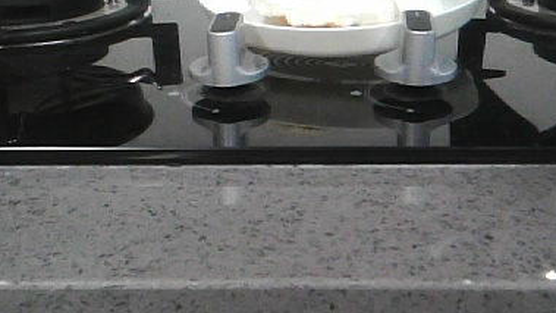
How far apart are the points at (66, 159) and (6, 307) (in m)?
0.088
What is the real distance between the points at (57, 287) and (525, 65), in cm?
69.4
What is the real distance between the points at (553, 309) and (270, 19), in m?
0.222
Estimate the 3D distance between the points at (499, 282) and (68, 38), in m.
0.335
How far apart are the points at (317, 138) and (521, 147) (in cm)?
56.1
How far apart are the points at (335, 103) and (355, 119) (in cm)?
1.4
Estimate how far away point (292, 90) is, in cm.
40.4
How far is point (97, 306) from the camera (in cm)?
23.5
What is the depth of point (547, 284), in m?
0.231
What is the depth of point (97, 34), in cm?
47.6
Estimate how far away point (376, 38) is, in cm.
38.2
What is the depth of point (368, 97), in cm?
39.9
